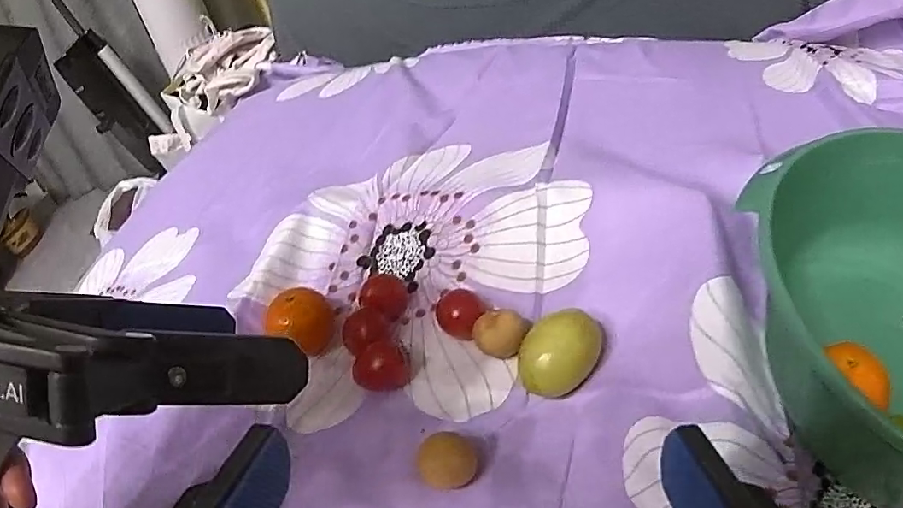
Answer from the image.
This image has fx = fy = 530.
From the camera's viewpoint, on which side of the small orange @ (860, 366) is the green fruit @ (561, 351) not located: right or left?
Right

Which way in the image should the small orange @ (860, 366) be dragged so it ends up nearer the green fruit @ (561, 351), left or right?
Left

